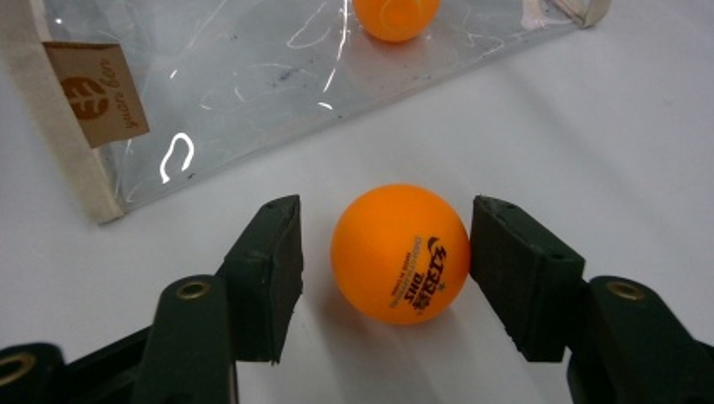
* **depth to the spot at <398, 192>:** 0.085 m
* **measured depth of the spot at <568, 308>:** 0.068 m
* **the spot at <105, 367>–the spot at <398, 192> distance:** 0.064 m
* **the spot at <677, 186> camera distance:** 0.145 m
